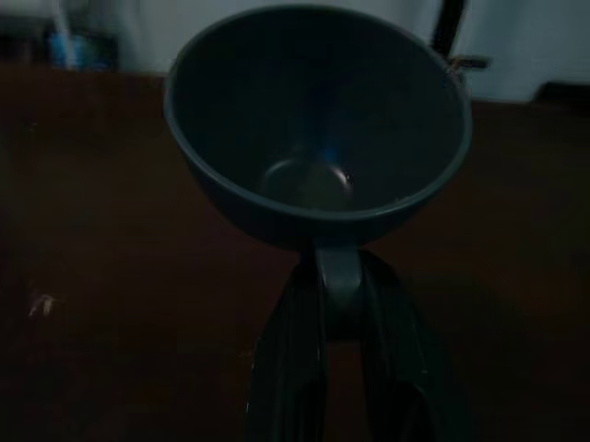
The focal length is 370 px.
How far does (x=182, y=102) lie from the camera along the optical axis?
0.11m

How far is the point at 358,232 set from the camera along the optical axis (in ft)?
0.31

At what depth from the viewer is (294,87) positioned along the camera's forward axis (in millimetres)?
148

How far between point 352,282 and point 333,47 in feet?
0.30

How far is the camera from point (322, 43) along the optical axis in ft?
0.45

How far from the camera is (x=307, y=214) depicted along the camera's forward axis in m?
0.09

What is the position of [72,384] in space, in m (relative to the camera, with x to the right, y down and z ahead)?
(-0.109, 0.082, 0.182)

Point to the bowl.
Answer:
(317, 130)

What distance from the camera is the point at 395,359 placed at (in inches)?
2.71

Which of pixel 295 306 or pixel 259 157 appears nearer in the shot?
pixel 295 306

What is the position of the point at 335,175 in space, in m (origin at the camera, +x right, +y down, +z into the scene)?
(0.019, -0.019, 0.166)

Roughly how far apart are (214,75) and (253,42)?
19mm

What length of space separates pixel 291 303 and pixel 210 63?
82 millimetres

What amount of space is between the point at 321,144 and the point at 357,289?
0.304 ft

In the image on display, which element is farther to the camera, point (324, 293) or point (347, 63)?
point (347, 63)

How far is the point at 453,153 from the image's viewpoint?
10.3cm

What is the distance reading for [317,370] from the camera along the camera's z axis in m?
0.07
